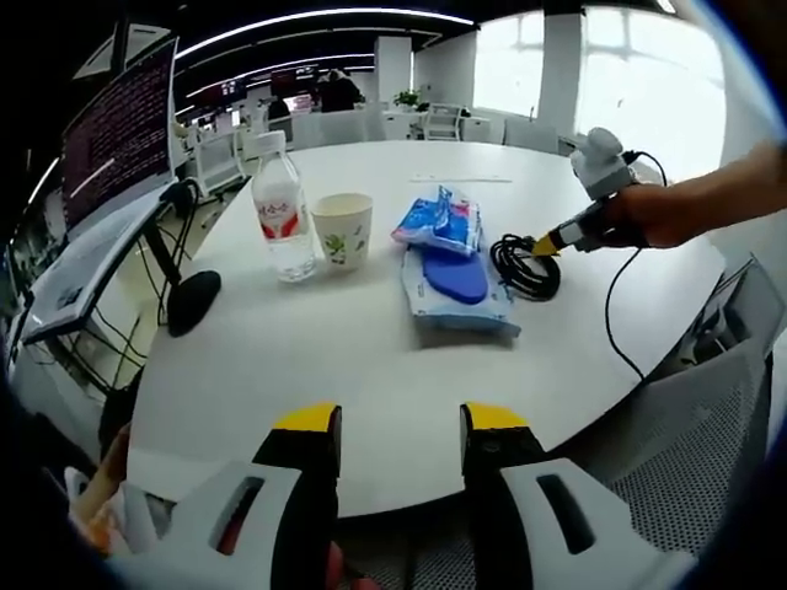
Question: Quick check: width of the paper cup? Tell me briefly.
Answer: roughly 0.061 meters

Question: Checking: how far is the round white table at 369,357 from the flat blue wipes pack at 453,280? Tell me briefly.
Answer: approx 0.126 meters

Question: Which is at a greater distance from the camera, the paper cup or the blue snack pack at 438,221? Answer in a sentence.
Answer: My answer is the blue snack pack.

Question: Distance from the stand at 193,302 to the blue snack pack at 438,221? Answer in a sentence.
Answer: I'd say 0.324 meters.

